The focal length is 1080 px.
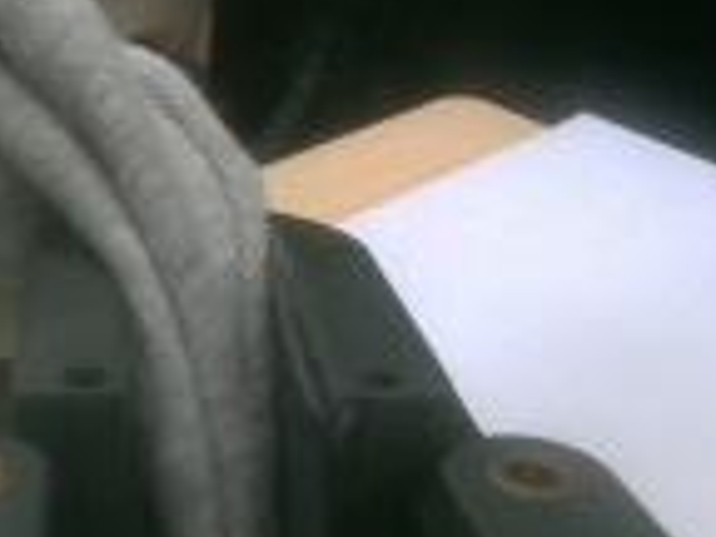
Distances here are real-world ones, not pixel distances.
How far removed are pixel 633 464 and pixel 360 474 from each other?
0.448m

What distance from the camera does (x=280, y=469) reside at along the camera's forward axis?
9.2 centimetres

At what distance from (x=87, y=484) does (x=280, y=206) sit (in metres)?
0.623

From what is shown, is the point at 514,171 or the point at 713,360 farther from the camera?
the point at 514,171

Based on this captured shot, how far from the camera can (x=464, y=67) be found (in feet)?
5.011

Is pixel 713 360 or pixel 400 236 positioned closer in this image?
pixel 713 360

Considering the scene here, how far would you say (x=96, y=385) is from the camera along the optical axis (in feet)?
0.254

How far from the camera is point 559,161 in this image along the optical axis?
73.4 centimetres

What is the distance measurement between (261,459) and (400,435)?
0.057 feet

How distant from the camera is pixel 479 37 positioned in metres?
1.489

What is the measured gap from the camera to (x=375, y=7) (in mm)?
1638

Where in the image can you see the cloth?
[27, 141]

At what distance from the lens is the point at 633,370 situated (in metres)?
0.564

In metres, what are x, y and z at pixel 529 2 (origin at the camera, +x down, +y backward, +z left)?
(-0.327, -1.406, -0.201)

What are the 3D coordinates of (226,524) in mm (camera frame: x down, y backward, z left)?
(21, -91, 11)

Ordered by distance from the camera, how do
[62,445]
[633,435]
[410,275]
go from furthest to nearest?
[410,275] > [633,435] > [62,445]

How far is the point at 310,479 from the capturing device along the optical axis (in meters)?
0.085

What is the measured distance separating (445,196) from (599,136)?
0.142m
